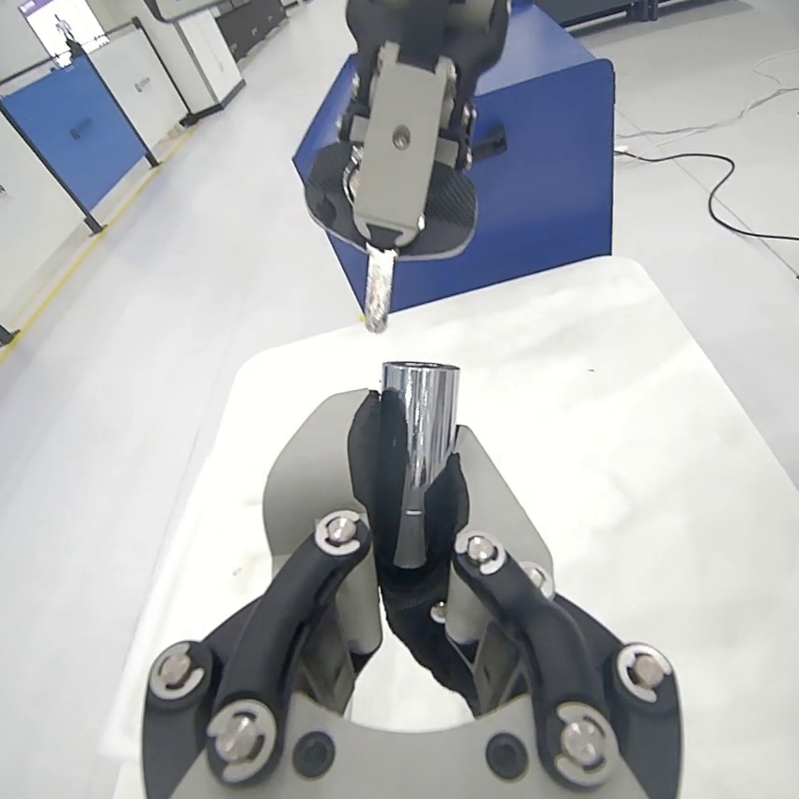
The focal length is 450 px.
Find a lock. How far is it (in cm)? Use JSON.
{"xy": [419, 423], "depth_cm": 11.1}
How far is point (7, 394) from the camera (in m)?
2.340
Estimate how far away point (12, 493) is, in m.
1.764
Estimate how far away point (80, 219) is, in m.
3.574
